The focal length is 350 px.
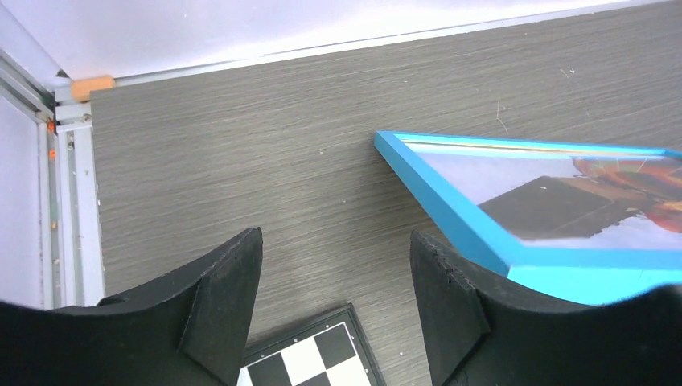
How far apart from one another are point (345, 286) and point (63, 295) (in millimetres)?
302

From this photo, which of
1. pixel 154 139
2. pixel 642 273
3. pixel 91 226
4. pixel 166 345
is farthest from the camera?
pixel 154 139

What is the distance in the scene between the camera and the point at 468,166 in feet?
1.18

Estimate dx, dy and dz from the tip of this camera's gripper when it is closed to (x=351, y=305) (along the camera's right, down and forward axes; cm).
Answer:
(1.5, 10.3, 23.0)

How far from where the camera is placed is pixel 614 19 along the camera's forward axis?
0.61 m

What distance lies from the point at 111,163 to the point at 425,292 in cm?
43.5

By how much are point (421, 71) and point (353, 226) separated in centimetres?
26.5

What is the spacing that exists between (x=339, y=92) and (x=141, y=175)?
278mm

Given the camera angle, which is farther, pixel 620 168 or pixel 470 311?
pixel 620 168

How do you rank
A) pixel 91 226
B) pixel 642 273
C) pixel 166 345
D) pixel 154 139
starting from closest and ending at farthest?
pixel 166 345, pixel 642 273, pixel 91 226, pixel 154 139

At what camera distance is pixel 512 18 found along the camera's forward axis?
0.58 meters

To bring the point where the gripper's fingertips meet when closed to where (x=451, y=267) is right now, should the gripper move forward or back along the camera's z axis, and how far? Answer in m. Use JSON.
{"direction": "back", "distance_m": 0.050}

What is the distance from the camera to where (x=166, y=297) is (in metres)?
0.08

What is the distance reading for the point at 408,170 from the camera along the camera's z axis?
321mm

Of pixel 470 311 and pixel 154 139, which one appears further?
pixel 154 139

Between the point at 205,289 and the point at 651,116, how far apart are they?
27.91 inches

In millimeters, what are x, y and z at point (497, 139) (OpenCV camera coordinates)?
(208, -74, 459)

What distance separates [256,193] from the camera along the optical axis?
1.402 ft

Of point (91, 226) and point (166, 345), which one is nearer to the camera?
point (166, 345)

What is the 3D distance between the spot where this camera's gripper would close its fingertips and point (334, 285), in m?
0.27

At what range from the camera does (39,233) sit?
38.1cm

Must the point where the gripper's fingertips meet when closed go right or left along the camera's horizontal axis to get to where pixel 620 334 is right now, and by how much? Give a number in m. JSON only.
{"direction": "right", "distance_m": 0.037}

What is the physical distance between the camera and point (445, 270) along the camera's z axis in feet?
0.33

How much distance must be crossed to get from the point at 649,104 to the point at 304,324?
0.63 m

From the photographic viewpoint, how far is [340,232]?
0.42m

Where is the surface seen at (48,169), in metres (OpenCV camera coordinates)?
(-0.349, -0.031, 0.410)

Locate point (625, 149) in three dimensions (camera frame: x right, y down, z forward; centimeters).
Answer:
(40.2, -6.5, 48.5)
